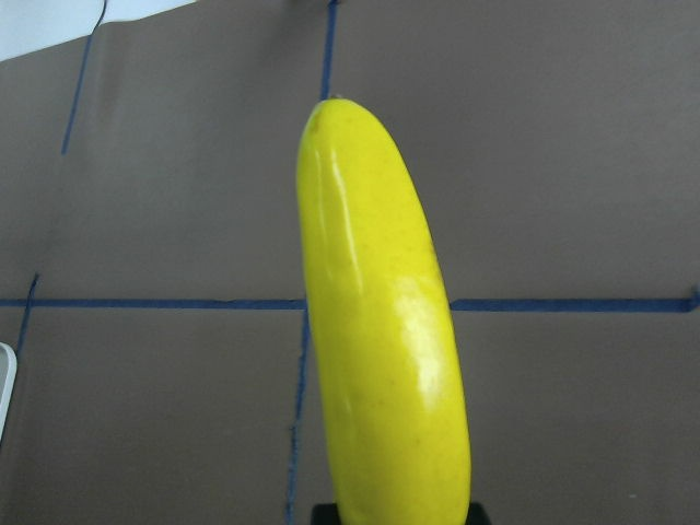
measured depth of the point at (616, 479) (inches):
13.6
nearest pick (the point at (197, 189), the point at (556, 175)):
point at (556, 175)
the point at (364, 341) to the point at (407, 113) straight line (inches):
15.8
